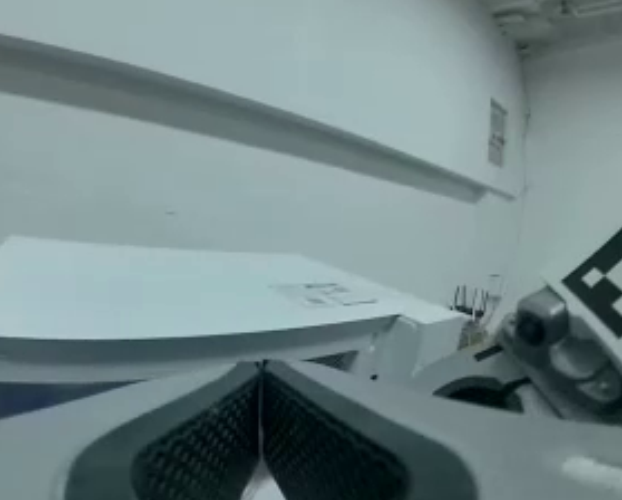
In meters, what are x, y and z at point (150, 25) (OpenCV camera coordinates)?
(-0.546, -0.769, 0.919)

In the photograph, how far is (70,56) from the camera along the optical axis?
835mm

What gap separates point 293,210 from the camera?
1.62 metres

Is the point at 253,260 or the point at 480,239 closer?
the point at 253,260

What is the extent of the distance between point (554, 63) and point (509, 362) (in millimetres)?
4077

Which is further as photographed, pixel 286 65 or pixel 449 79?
pixel 449 79

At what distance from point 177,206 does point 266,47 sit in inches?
29.73

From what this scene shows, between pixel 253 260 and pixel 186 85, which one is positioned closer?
pixel 253 260

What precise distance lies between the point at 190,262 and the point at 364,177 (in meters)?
1.64

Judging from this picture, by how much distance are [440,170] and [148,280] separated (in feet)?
7.65

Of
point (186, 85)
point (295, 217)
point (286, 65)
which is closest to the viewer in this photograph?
point (186, 85)

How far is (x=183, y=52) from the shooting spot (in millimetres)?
1017

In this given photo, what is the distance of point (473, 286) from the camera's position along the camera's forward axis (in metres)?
3.09

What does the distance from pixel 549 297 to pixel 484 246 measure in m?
3.34

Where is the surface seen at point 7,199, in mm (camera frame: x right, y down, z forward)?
(-1021, -138, 866)

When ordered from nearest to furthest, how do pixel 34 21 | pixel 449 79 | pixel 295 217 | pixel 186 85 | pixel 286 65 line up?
pixel 34 21
pixel 186 85
pixel 286 65
pixel 295 217
pixel 449 79

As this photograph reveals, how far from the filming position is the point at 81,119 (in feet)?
3.16

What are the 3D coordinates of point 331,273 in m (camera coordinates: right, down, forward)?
(0.027, 0.031, 0.453)

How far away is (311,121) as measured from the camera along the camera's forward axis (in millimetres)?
1460

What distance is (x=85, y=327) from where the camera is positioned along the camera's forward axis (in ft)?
0.56

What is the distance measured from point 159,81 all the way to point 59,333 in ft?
3.94

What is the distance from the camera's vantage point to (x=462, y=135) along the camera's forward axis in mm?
2323

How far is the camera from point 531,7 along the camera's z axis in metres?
2.24
